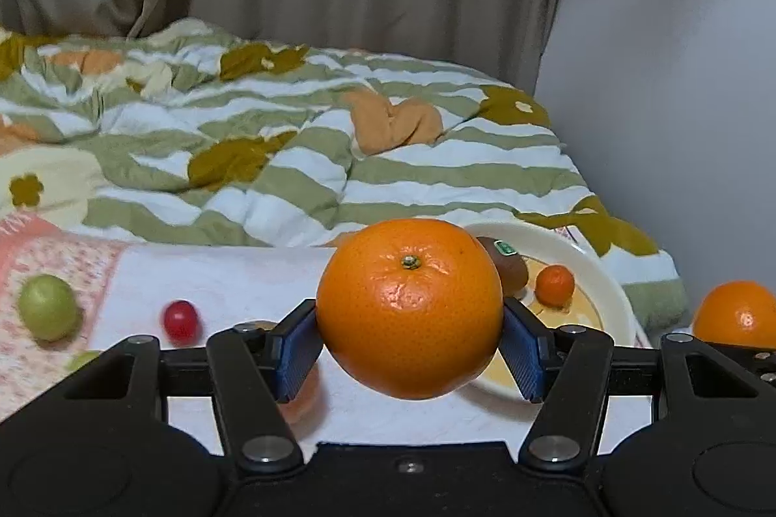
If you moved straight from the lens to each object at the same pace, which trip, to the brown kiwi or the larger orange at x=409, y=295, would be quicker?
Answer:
the larger orange
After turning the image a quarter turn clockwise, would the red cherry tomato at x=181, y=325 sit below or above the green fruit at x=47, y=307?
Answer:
below
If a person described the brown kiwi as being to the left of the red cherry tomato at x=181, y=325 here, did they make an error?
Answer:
yes
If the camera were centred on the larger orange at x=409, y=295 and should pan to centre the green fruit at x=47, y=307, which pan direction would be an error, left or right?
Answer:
right
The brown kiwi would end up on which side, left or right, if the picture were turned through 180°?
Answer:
left
